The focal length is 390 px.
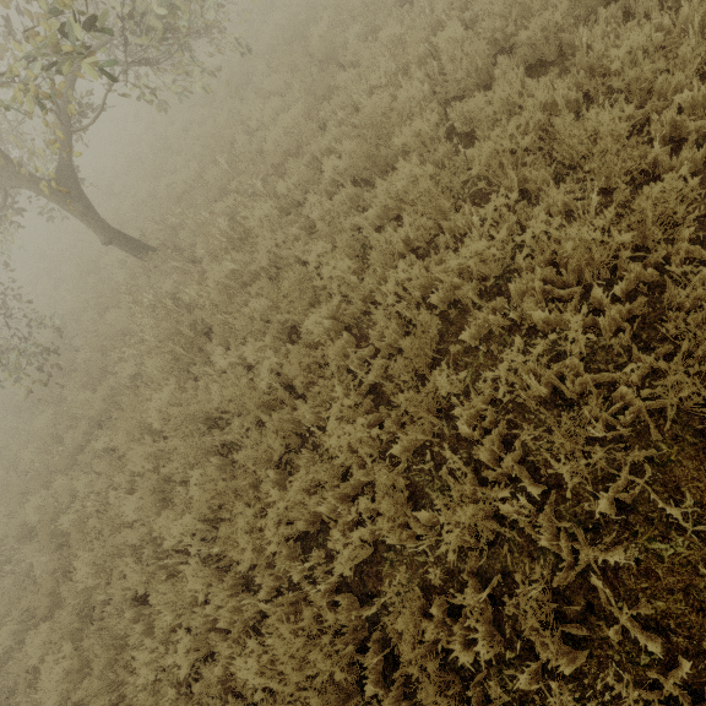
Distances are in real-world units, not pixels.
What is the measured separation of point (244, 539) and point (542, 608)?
3057 millimetres

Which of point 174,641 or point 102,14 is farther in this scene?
point 174,641

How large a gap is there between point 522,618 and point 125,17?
9.45 m

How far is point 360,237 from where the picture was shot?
560cm

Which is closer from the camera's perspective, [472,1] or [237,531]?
[237,531]

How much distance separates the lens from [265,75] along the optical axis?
31.2 ft

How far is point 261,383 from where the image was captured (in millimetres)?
5124

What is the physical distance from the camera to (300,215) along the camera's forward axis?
6.92 m

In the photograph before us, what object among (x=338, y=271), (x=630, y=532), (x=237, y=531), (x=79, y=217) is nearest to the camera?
(x=630, y=532)

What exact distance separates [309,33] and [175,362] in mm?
8016

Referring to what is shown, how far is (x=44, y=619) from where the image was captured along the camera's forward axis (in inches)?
277

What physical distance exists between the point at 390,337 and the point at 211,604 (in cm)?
376

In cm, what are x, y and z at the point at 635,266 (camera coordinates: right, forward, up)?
(236, 320, 72)

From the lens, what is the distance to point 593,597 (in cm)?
288

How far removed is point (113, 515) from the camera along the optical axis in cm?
642

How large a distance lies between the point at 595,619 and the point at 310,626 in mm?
2416

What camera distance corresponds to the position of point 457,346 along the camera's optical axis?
4165 millimetres

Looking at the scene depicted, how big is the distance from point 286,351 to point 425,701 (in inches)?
158

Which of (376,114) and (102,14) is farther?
(376,114)

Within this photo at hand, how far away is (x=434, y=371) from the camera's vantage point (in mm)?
3666

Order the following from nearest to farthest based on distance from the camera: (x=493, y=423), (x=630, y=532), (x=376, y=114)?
(x=630, y=532), (x=493, y=423), (x=376, y=114)

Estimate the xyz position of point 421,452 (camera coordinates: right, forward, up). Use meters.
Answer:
(0.71, 4.07, -1.03)

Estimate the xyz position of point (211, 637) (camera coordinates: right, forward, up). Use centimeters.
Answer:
(-155, 444, -313)
